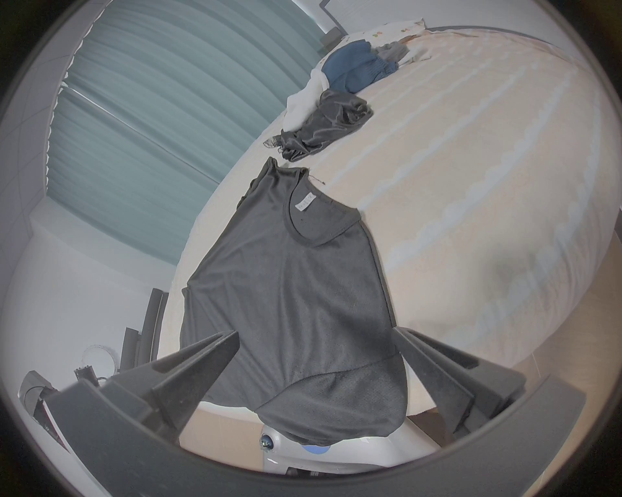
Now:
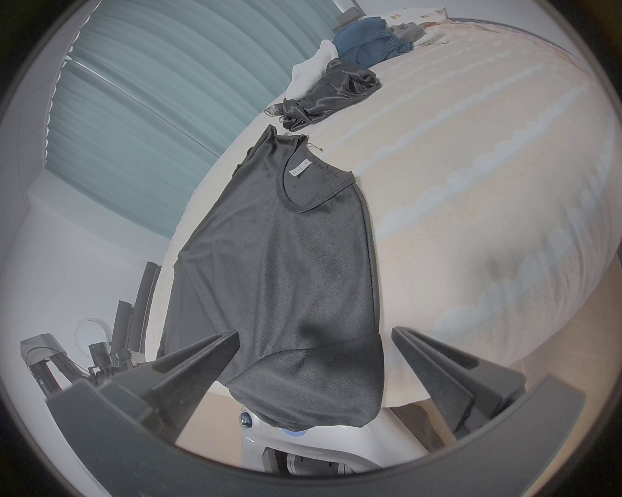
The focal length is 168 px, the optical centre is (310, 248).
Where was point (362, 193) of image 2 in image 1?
[368, 229]
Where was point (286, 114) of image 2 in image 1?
[285, 145]
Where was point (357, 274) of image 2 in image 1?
[370, 305]
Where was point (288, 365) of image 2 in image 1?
[319, 388]
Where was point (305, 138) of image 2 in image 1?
[306, 170]
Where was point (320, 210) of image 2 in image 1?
[330, 245]
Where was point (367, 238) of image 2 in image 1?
[376, 272]
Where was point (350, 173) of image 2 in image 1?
[355, 210]
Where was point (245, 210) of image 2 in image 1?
[255, 242]
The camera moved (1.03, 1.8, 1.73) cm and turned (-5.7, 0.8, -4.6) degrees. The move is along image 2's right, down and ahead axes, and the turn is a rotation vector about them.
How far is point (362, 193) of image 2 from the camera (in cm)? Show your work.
Match in image 1: (368, 229)
Lens distortion: small
Corrected for the turn = (368, 229) rotated by (5.7, -0.8, 4.6) degrees = (368, 217)
Disparity in y = 217 − 193 = 24 px
Pixels from centre = 217 − 248 = -31 px
Depth = (focal length × move down − pixels from centre × move ahead) / disparity = (168 × 1.8 − (-31) × 1.73) / 24 = (302.4 − (-53.63)) / 24 = 356.03 / 24 = 14.8 cm
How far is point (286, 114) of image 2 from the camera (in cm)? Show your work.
Match in image 1: (285, 145)
Lens distortion: too large to triangulate
Estimated depth ≈ 30.2 cm
